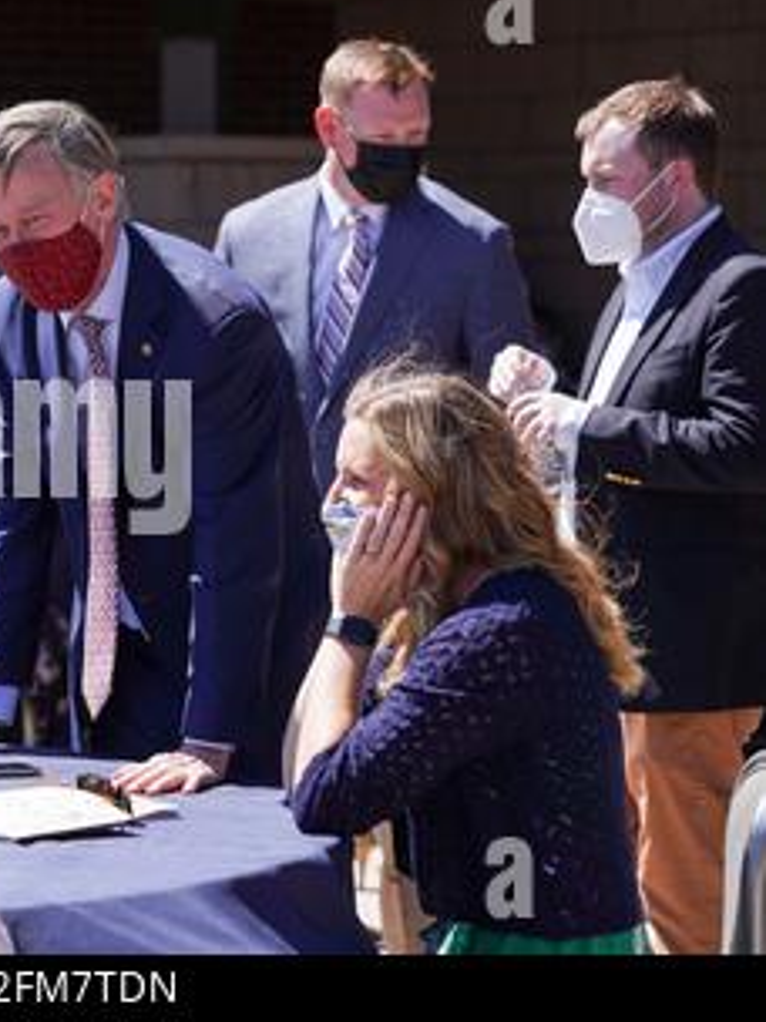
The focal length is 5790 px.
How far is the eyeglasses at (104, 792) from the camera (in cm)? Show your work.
Opposite edges: (76, 776), (132, 804)
True size ≈ 9.0 cm
Size in the image = √((132 − 76)² + (804 − 776)²) = 63 px
Distance from the camera = focal length × true size / size in the image = 5790 × 9.0 / 63 = 827.1 cm
